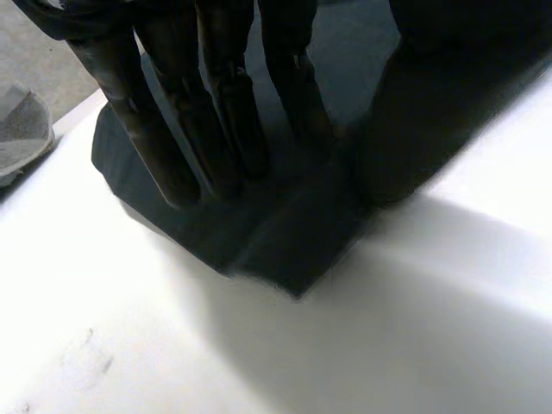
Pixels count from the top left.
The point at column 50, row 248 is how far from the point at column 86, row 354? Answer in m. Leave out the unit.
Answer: 0.112
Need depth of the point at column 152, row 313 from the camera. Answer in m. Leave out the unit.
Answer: 0.143
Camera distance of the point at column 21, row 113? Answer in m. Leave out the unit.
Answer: 0.427
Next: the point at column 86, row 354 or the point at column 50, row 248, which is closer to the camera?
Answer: point at column 86, row 354
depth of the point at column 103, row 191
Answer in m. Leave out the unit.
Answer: 0.251
